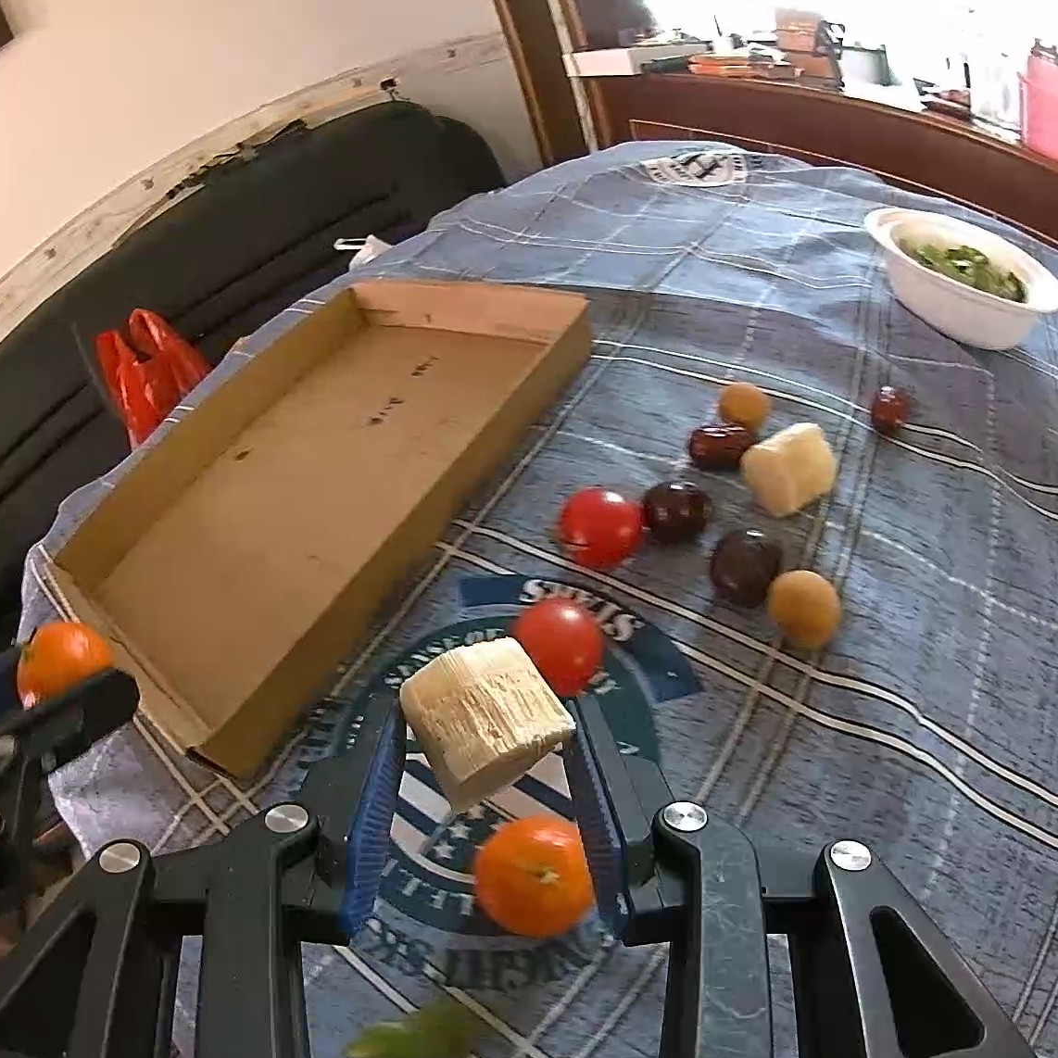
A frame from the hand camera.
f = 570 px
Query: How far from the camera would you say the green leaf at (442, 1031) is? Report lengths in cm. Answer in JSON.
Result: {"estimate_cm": 13.0}
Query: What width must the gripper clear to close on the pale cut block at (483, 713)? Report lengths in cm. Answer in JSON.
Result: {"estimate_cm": 2.7}
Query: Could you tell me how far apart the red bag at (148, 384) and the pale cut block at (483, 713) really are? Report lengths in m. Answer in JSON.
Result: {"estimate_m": 1.117}
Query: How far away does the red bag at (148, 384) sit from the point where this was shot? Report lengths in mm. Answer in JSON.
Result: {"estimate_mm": 937}
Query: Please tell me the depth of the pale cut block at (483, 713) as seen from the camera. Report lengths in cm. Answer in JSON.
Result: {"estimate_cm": 10.5}
